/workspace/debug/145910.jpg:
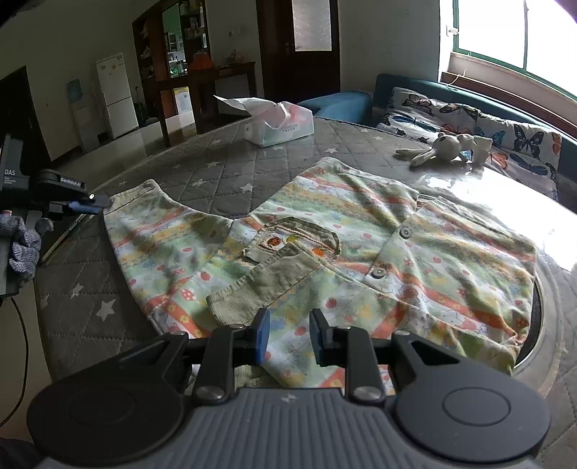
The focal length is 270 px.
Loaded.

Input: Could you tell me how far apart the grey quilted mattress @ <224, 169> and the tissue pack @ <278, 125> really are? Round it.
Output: about 14 centimeters
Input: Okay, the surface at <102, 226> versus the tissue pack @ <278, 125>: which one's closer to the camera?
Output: the surface at <102, 226>
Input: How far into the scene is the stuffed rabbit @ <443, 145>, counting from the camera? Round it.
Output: about 40 centimeters
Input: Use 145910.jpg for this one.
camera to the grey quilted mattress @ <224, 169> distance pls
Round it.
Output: about 42 centimeters
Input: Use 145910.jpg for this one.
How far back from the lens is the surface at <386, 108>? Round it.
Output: about 151 centimeters
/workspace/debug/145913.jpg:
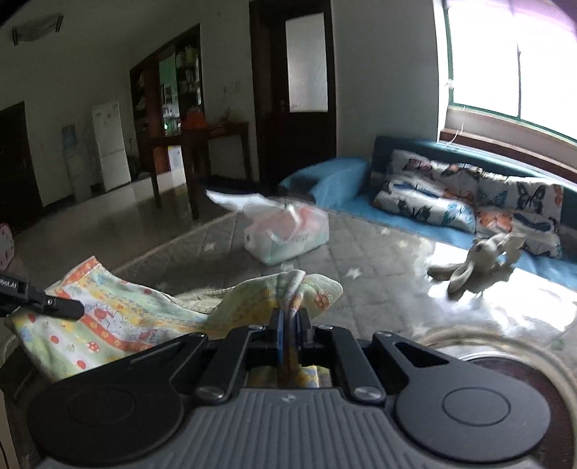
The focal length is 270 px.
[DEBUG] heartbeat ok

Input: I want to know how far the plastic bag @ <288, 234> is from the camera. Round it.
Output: about 40 centimeters
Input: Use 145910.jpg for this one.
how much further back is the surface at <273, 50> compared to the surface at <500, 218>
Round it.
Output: about 179 centimeters
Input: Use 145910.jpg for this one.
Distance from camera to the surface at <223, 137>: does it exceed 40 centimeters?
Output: yes
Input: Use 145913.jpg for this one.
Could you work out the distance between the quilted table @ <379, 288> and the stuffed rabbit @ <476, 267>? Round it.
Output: about 17 centimeters
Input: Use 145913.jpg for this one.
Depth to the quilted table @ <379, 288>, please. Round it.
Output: about 34 centimeters
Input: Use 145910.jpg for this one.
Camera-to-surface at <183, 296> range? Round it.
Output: about 21 centimeters
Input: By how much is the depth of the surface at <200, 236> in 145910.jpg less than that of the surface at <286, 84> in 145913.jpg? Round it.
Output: 195 centimeters
